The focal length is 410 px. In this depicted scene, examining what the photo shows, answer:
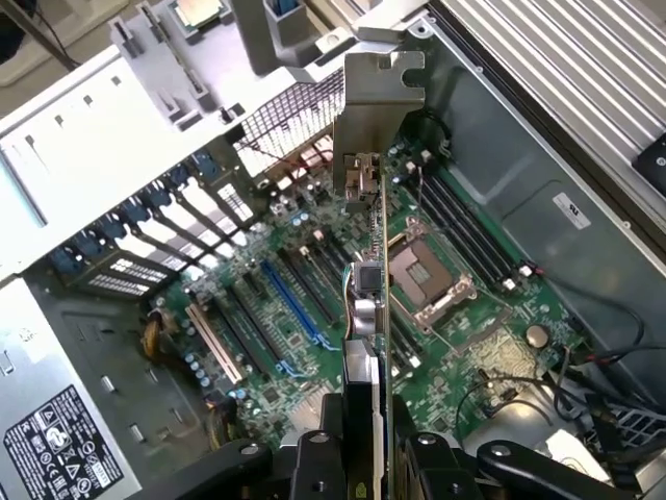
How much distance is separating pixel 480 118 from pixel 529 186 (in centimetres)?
6.6

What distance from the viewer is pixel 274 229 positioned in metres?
0.417

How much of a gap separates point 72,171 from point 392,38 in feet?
1.254

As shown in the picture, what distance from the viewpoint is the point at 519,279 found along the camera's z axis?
0.389m

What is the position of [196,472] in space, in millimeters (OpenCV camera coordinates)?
(-30, 48, 89)

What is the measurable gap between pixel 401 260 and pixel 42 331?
0.962 feet

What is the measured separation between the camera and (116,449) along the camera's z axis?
23.9 centimetres

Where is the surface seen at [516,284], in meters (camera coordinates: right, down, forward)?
(0.176, 0.029, 0.389)

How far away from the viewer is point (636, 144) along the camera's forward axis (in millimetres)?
446

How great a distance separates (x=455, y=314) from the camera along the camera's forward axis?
0.391 m

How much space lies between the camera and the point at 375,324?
0.139 meters

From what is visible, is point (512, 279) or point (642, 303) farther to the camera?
point (512, 279)

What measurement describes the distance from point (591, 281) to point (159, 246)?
13.97 inches

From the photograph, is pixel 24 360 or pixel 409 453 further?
pixel 24 360

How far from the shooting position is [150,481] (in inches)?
9.64

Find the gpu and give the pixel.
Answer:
[372,241]

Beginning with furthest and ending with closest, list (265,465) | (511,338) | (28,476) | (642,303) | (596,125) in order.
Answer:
(596,125), (511,338), (642,303), (28,476), (265,465)

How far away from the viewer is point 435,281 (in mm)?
396
